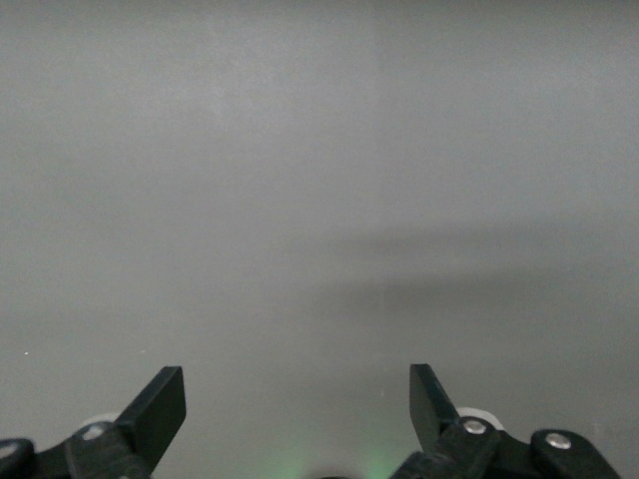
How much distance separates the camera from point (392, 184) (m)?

0.543 meters

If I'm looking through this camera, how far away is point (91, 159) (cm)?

53.5 centimeters

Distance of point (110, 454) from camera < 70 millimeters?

no

